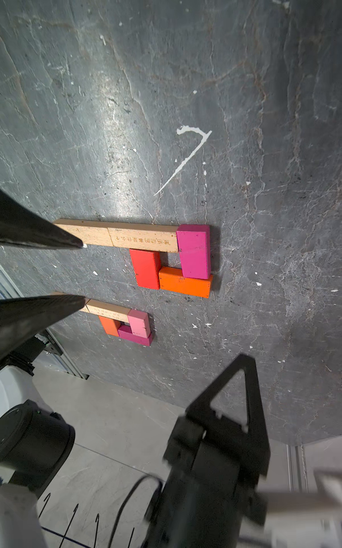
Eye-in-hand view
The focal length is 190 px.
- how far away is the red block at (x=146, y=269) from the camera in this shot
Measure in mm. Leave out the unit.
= 233
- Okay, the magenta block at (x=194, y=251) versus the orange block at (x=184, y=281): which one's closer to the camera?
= magenta block
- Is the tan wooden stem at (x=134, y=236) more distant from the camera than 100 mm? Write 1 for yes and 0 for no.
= 1
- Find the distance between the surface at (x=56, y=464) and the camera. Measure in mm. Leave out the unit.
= 278
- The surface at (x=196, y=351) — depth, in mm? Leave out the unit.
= 364
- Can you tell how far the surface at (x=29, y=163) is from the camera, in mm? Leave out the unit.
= 201
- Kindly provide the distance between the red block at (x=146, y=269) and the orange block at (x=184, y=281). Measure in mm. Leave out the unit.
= 47
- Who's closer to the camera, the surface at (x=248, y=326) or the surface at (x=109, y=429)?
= surface at (x=248, y=326)
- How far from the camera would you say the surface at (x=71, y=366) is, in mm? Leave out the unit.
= 685
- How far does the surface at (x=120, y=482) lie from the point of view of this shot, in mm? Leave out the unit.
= 564
